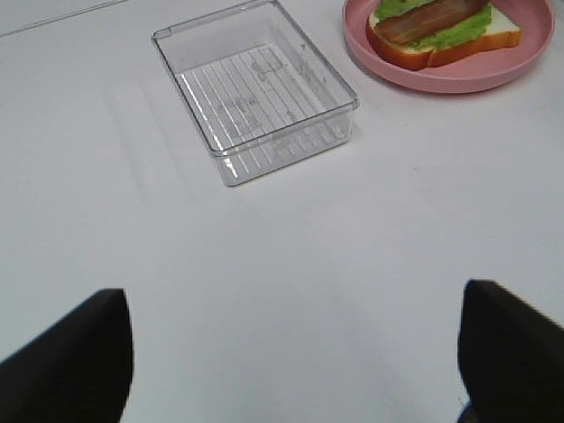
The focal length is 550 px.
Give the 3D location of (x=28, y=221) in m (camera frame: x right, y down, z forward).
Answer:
(-0.211, 0.008, 0.469)

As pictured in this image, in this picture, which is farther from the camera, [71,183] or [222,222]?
[71,183]

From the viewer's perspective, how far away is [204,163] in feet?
1.623

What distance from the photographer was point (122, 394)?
0.384 ft

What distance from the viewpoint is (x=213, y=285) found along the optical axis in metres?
0.417

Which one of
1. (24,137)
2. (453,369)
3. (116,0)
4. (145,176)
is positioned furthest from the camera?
(116,0)

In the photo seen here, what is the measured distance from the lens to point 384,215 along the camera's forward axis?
44.3cm

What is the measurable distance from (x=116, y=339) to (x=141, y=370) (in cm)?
28.9

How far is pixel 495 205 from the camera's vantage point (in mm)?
440

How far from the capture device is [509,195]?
1.458 feet

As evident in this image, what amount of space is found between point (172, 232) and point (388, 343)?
190 mm

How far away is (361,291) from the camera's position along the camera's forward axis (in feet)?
1.324

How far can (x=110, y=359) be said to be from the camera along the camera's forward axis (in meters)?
0.109

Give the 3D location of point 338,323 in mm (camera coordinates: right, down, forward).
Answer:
(39, 78, 390)

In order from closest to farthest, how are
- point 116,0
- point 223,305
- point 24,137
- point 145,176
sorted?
1. point 223,305
2. point 145,176
3. point 24,137
4. point 116,0

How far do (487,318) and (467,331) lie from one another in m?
0.012

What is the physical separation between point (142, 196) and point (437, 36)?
32.1 cm

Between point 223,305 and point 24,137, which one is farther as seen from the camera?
point 24,137

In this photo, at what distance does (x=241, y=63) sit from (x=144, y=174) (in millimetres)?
170

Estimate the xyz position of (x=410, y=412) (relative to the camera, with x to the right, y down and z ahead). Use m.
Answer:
(0.080, 0.123, 0.351)

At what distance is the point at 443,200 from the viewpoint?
448mm

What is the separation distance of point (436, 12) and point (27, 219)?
16.91 inches

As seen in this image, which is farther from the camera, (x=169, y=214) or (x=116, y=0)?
(x=116, y=0)
